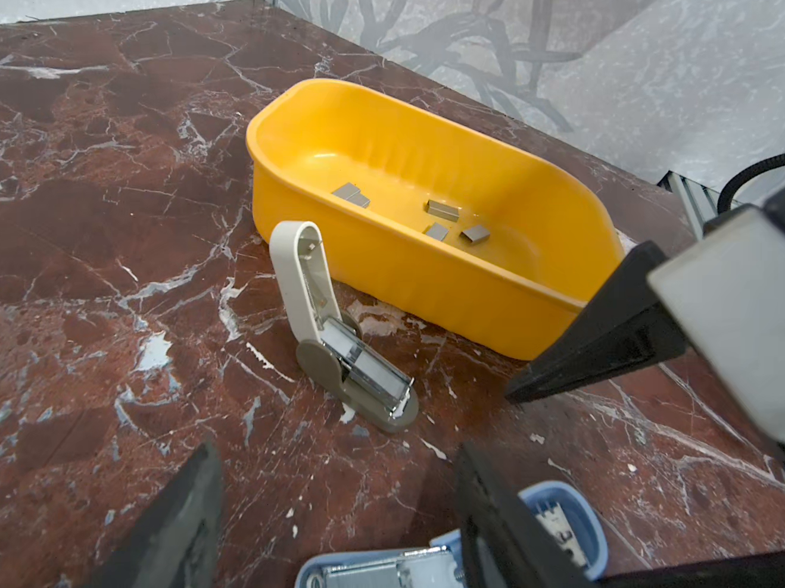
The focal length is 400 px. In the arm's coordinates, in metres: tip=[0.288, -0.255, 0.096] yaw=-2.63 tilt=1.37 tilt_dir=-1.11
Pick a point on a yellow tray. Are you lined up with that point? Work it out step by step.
Yellow tray: at (504, 292)
Going straight down, the gripper lands at: (282, 579)
Gap right in the picture: about 0.100 m
Gap up in the picture: about 0.104 m
Picture right, in the arm's axes = (cos(yaw), sin(yaw)) = (cos(-2.63), sin(-2.63)) = (-0.872, -0.490)
Picture up, in the arm's axes = (-sin(yaw), cos(yaw)) = (0.490, -0.872)
Move = gap right * picture right + gap up * picture up = 0.100 * (-0.872, -0.490) + 0.104 * (0.490, -0.872) = (-0.036, -0.140) m
Target = tip + move = (0.288, -0.255) + (-0.036, -0.140) = (0.252, -0.395) m
Distance to move = sqrt((-0.036)^2 + (-0.140)^2) = 0.145 m
Lined up (within 0.02 m)? 0.145 >= 0.02, so no
